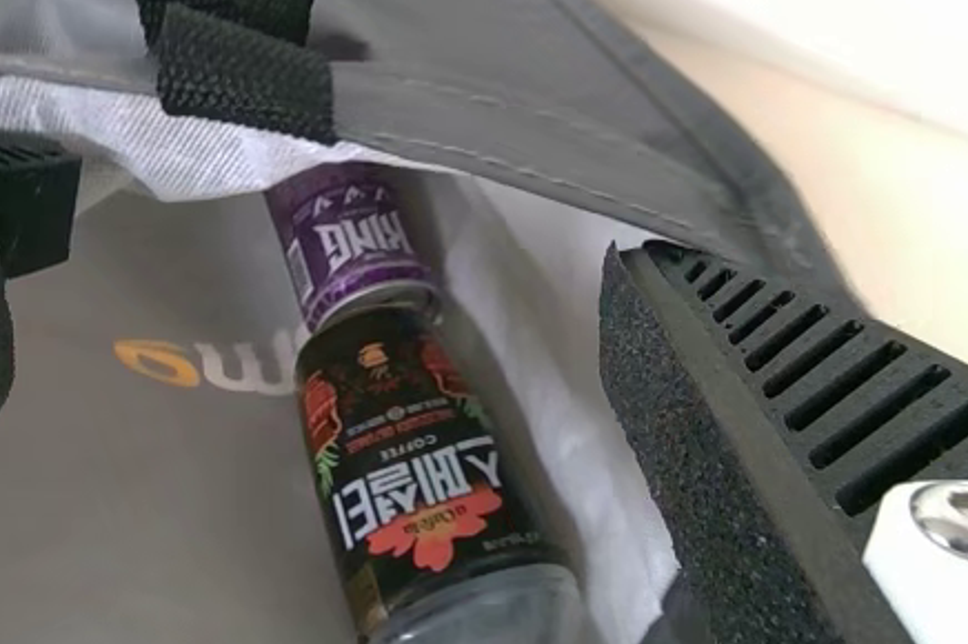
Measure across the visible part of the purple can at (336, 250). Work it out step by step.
Real size ≈ 4.9 cm
Endpoints: (289, 266), (406, 229)
Size in pixels = √((406 - 289)² + (266 - 229)²) = 123 px
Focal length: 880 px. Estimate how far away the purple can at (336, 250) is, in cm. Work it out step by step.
Depth = focal length × real size / size in pixels = 880 × 4.9 / 123 = 35.1 cm
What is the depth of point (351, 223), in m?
0.341
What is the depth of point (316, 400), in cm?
30.8
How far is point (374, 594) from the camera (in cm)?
25.6
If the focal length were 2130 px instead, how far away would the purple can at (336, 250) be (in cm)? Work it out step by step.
Depth = focal length × real size / size in pixels = 2130 × 4.9 / 123 = 84.9 cm
